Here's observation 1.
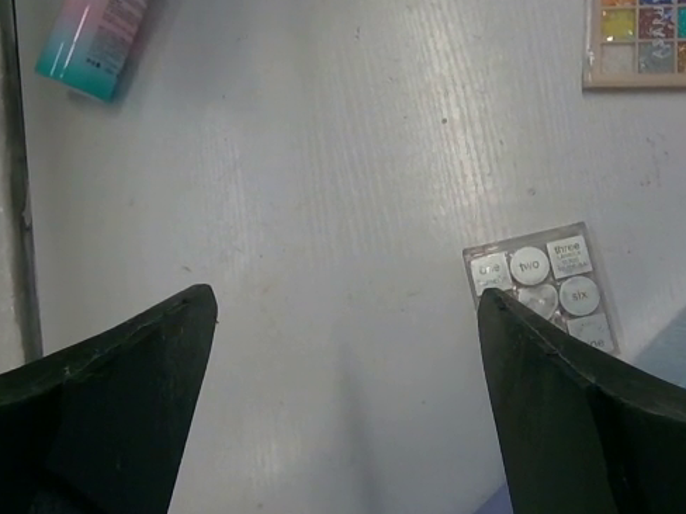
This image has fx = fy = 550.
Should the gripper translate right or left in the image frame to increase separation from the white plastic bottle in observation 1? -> Right
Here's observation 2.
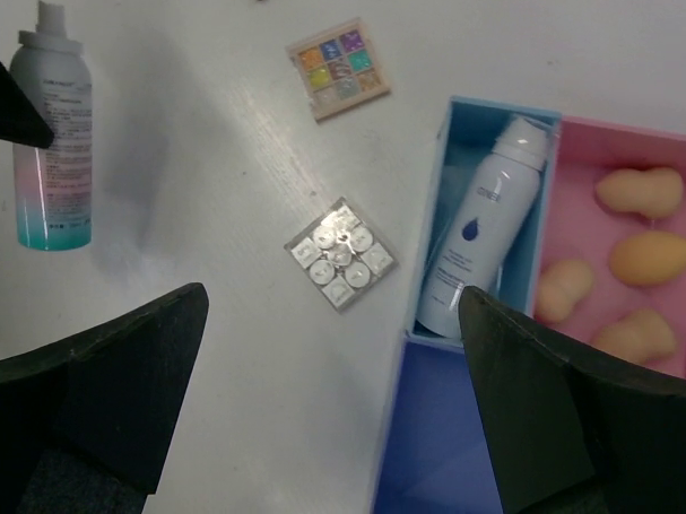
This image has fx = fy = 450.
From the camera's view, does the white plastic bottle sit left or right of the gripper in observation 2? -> Left
